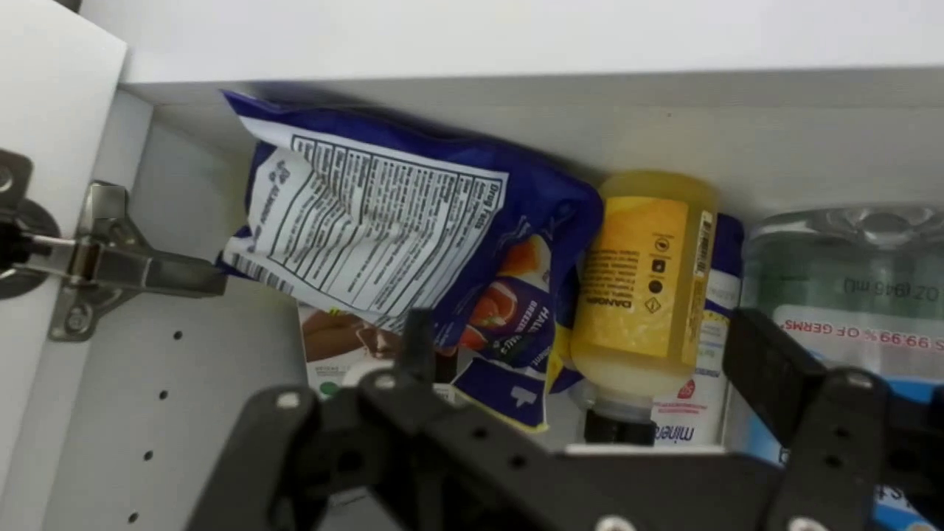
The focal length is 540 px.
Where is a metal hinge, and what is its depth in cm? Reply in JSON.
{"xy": [141, 269], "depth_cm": 22.5}
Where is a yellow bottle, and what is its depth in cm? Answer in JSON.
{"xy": [641, 272], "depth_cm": 19.6}
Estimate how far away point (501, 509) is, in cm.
7.9
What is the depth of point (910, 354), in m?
0.179
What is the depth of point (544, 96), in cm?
16.2
